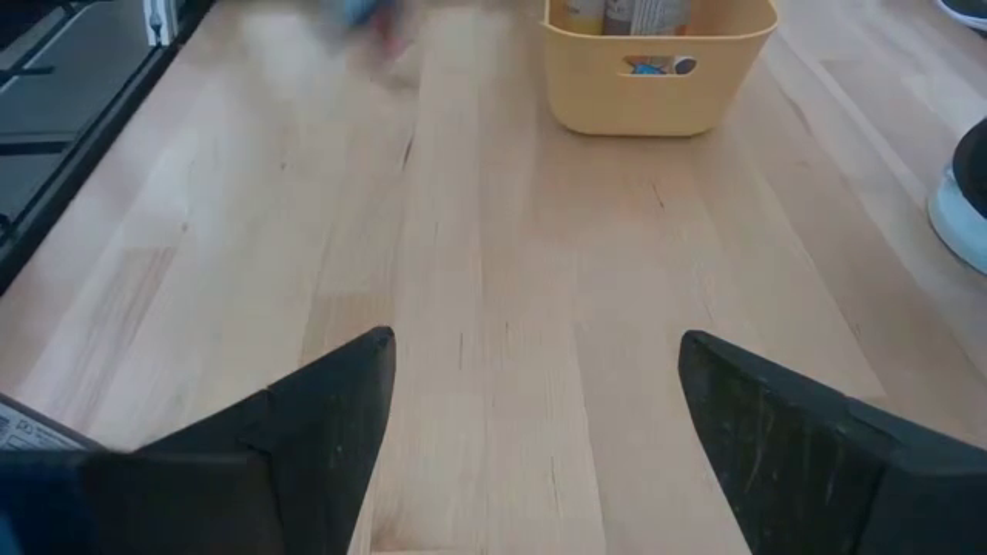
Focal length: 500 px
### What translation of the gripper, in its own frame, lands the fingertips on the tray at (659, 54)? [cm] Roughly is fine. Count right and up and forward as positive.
(9, 8, 23)

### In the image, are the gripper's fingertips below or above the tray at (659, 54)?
below

